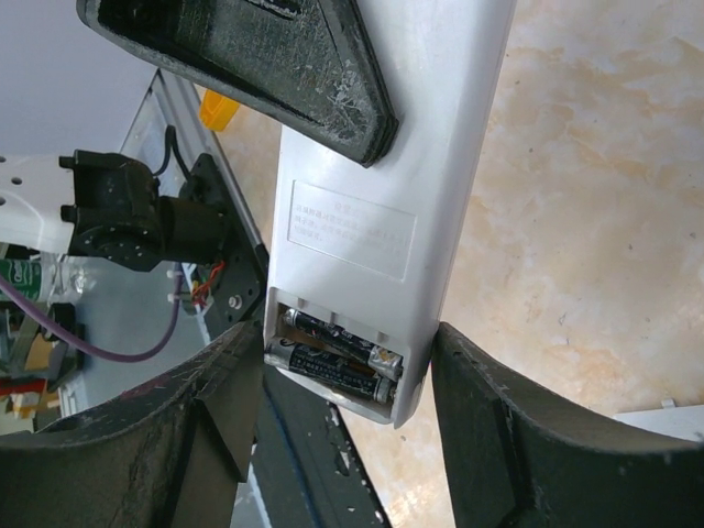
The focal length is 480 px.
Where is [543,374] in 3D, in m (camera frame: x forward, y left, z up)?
(0.256, -0.104, -0.060)

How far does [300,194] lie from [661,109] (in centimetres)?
19.8

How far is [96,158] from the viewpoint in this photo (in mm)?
384

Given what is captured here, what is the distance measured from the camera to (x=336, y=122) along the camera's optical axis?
0.362 ft

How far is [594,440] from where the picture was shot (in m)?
0.063

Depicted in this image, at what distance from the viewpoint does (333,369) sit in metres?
0.143

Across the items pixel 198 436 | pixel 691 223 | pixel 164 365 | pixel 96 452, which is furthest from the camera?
pixel 164 365

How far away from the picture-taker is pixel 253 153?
1.555ft

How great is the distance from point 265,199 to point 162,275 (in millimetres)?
210

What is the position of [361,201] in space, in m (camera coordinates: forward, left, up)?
(0.122, -0.002, 0.016)

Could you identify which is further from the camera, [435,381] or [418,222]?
[435,381]

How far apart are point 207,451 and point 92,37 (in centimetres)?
65.8

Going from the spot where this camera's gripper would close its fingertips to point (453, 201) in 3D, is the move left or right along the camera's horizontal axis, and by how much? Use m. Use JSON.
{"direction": "right", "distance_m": 0.027}

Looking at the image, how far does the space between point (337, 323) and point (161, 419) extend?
6.8cm

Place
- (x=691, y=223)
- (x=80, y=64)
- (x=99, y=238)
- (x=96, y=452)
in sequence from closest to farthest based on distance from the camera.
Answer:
(x=96, y=452) → (x=691, y=223) → (x=99, y=238) → (x=80, y=64)

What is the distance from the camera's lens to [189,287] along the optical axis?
0.529 metres

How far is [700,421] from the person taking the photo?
0.204m

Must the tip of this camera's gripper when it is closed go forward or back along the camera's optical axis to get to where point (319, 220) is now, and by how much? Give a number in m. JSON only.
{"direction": "back", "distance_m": 0.018}

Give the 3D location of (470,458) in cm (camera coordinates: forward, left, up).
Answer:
(9.7, -2.4, -4.0)

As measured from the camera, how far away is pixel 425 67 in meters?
0.104

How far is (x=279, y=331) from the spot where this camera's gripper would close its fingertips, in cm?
2.0

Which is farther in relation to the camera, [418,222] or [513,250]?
[513,250]

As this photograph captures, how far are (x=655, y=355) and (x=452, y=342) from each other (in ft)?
0.502

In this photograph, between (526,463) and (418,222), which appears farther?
(418,222)

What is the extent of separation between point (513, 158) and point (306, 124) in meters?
0.199

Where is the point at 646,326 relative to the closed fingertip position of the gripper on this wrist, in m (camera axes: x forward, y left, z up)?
(0.075, -0.143, -0.008)

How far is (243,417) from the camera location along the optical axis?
0.407ft
